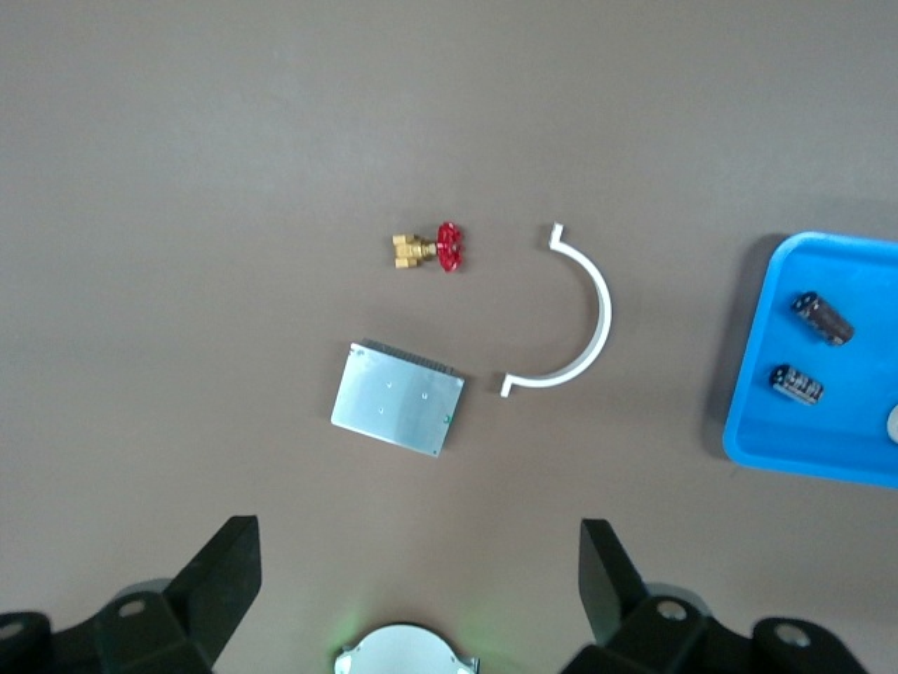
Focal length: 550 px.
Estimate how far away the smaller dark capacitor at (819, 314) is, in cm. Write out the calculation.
Actual size ≈ 7.0 cm
Edges: (799, 296), (847, 340)
Size in pixels = sqrt((847 - 799)^2 + (340 - 296)^2) = 65 px
Distance from the camera = focal length * actual size / size in pixels = 550 * 7.0 / 65 = 59.2 cm
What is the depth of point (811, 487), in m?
0.646
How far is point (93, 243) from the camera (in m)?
0.624
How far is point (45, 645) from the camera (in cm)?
9.9
